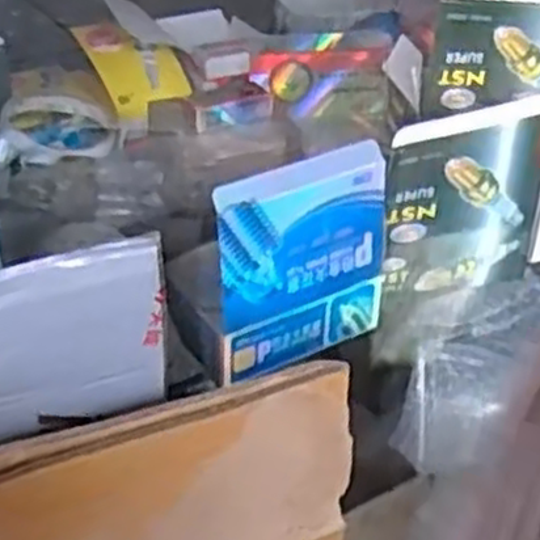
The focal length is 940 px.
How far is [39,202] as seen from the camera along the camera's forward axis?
670 mm

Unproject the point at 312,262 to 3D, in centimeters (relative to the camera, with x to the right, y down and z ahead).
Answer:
(2.7, -0.5, 60.1)

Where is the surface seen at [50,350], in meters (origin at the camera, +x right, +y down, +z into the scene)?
(-0.107, 0.039, 0.458)

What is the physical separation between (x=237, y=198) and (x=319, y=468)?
0.16 m

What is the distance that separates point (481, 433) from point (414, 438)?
73mm

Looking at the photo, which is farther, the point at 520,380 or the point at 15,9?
the point at 15,9

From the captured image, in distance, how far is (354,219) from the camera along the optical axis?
0.61 m

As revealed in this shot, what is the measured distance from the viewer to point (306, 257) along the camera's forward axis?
597mm

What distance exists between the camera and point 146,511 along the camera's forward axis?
49.2 centimetres

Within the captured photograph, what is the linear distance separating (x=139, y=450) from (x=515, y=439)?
0.47 metres

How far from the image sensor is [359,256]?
2.056 feet

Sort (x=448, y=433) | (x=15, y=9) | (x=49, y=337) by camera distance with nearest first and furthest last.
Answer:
(x=49, y=337)
(x=448, y=433)
(x=15, y=9)

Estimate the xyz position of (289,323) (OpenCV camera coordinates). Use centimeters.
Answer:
(1.2, 3.4, 61.1)

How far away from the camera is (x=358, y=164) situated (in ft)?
1.96

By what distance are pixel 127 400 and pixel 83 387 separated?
0.03 meters

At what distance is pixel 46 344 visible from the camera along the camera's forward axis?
45.4 centimetres

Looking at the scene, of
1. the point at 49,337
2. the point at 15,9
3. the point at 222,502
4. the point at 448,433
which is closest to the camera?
the point at 49,337

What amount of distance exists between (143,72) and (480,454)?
0.46 metres

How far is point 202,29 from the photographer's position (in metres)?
1.02

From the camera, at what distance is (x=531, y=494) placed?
0.83 meters

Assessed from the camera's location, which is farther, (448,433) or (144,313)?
(448,433)

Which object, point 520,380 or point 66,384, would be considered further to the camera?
point 520,380

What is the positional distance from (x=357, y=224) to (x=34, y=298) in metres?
0.25
